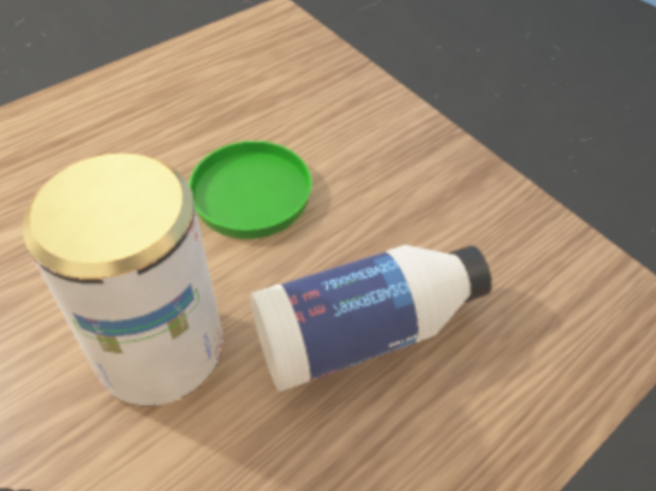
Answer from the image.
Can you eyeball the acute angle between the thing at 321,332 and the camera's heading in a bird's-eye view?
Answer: 69 deg
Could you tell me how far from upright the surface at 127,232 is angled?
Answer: 90 deg
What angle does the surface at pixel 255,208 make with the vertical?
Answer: 90 deg
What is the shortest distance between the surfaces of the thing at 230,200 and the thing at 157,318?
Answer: 4.8 cm
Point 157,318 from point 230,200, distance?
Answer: 15.6 cm
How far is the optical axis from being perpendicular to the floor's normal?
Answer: 53 deg
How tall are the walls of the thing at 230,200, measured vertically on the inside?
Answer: 0.9 cm
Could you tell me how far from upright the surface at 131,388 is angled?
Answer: 0 deg
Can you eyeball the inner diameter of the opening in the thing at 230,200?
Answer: 7.5 cm
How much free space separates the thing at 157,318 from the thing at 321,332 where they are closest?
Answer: 1.7 cm
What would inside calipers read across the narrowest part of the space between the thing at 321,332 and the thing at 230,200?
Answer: 5.8 cm
